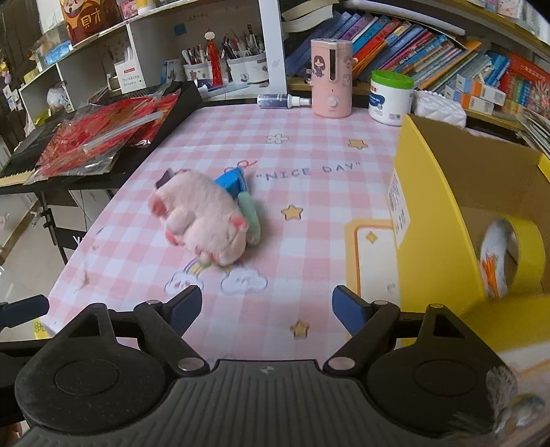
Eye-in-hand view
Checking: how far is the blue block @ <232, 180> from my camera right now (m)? 0.319
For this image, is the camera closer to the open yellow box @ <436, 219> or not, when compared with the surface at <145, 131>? Yes.
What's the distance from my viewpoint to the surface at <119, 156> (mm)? 434
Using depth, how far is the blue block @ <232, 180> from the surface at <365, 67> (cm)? 47.9
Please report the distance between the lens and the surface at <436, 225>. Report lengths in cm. 15.4
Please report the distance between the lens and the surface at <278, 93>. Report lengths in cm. 54.0
